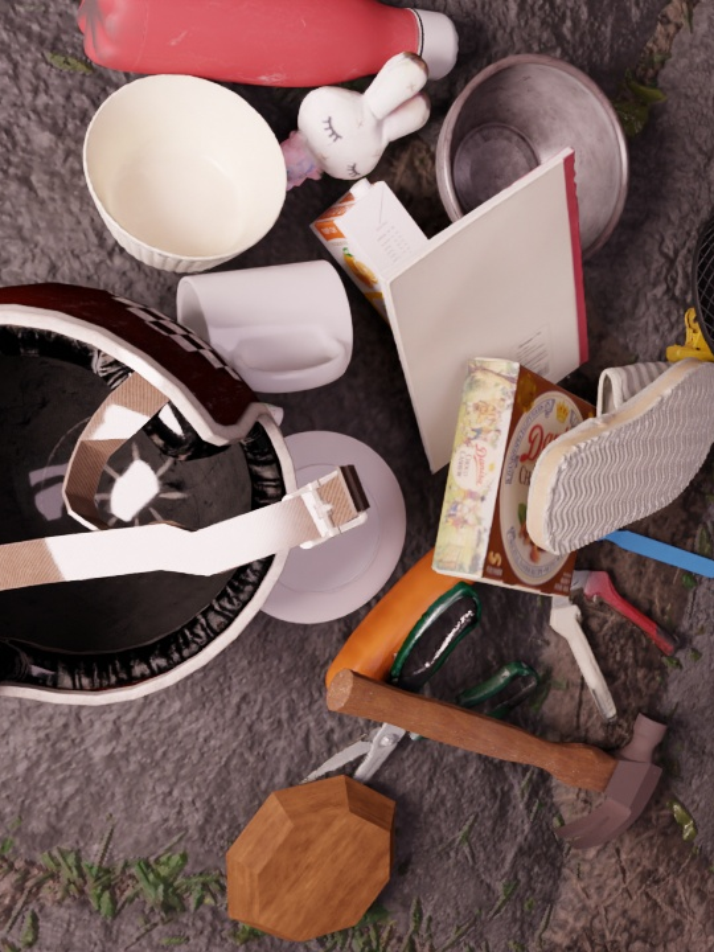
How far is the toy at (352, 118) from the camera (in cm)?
78.8
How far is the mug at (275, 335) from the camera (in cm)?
75.8
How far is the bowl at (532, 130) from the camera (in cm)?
84.8
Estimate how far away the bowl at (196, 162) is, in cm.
73.1
